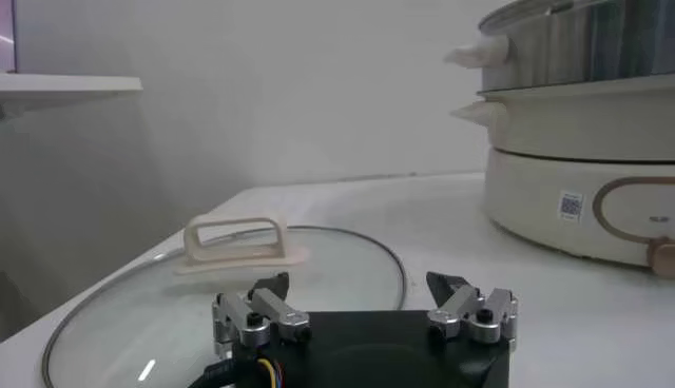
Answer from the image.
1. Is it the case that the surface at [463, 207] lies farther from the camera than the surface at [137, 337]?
yes
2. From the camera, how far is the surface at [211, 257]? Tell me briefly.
The camera is 296 millimeters from the surface at [211, 257].
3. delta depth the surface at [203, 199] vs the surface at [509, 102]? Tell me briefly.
About 446 millimeters.
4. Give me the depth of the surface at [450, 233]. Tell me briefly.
Estimated at 393 millimeters.
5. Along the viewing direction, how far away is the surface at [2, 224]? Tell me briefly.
Close to 843 millimeters.
